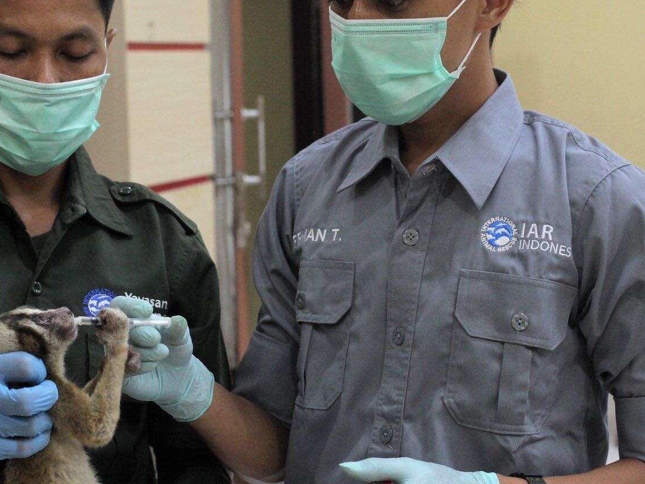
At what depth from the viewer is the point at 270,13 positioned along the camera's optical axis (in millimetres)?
6986

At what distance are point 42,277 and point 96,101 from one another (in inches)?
10.5

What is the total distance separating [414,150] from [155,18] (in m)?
2.61

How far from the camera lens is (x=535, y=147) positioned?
143cm

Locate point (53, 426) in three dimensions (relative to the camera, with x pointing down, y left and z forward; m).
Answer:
(0.22, 0.33, 1.29)

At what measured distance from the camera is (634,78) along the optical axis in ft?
22.1

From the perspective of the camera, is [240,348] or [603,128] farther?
[603,128]

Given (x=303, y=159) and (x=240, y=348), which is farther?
(x=240, y=348)

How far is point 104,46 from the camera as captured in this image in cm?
152

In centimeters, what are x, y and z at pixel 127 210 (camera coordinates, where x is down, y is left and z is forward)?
(-5, 29, 158)

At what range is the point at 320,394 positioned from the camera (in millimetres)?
1449

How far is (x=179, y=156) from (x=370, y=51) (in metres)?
2.76

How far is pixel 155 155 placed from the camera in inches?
154

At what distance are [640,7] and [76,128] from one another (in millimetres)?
5816

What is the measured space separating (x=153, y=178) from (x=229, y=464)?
8.19 ft

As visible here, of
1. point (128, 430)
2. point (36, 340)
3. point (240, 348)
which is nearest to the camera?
point (36, 340)

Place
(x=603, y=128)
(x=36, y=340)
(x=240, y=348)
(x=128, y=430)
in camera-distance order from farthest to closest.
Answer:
(x=603, y=128) > (x=240, y=348) > (x=128, y=430) > (x=36, y=340)

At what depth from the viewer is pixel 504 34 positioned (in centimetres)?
692

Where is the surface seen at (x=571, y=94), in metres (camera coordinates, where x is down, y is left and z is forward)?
(-0.94, -1.58, 6.88)

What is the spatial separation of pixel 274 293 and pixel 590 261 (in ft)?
1.53

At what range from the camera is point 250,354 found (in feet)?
5.14

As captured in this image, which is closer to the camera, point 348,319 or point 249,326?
point 348,319

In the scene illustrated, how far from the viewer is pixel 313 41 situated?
6.73 metres
